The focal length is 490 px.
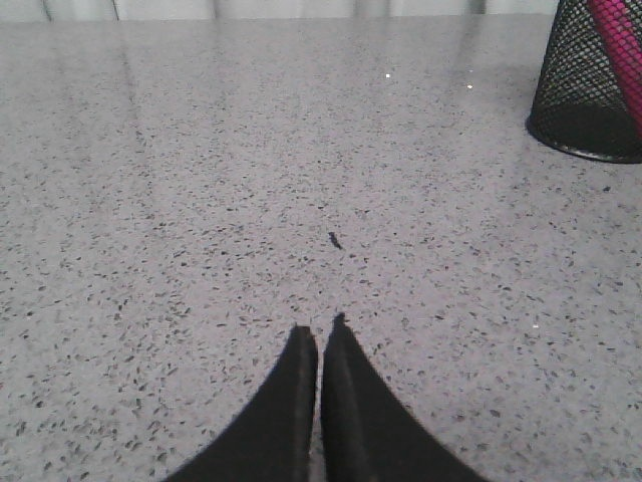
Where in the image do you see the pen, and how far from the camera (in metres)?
(619, 41), 0.255 metres

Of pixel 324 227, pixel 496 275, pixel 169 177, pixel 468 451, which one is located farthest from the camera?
pixel 169 177

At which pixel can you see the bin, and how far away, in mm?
(581, 96), 281 mm

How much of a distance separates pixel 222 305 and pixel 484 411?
0.098m

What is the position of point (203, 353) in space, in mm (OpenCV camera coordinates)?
(-41, 45, 170)

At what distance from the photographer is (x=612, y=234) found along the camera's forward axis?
0.744 ft

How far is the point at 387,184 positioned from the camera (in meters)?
0.263

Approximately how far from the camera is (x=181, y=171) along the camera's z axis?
0.273m

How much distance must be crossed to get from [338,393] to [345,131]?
0.249m

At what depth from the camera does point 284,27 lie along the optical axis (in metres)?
0.525

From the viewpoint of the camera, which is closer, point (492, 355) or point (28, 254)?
point (492, 355)

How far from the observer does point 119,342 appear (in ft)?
0.571

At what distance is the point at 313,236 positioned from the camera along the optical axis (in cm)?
22.5

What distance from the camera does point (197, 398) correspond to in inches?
6.15

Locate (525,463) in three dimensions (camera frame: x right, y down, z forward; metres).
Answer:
(0.057, 0.068, 0.139)

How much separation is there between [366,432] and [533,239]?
0.177m

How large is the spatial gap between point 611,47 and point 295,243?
0.194 metres

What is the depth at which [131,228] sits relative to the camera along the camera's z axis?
229mm

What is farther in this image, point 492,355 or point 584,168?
point 584,168
